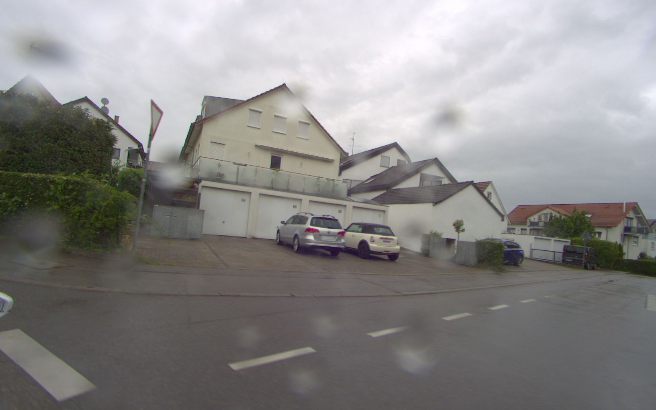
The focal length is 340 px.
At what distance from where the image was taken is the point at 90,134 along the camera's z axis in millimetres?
11098

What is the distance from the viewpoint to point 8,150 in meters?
9.60

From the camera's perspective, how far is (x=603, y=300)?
36.2 feet

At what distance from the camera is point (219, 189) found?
649 inches

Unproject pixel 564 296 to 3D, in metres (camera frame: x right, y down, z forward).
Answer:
(7.37, 2.49, 10.59)

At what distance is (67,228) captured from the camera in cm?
675

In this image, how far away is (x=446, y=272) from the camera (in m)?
12.5

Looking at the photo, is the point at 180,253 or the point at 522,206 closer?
the point at 180,253

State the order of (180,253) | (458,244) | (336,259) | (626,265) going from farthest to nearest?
(626,265) > (458,244) > (336,259) > (180,253)

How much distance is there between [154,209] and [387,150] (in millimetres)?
28753

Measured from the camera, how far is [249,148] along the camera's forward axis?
73.8ft

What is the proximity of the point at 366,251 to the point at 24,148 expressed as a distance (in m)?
11.6

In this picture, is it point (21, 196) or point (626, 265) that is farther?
point (626, 265)

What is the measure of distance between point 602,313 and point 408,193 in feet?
56.9

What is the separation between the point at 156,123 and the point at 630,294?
58.7ft

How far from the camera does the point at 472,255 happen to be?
53.1 ft

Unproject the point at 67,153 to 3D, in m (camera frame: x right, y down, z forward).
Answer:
(-8.12, -1.80, 10.47)

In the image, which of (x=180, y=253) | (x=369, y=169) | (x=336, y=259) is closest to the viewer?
(x=180, y=253)

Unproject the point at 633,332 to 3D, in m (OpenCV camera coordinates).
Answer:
(6.16, 2.31, 6.84)

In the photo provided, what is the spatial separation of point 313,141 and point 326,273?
56.5ft

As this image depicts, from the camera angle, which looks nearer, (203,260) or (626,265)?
(203,260)

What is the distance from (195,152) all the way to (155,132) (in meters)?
19.8

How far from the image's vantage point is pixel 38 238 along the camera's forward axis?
676cm
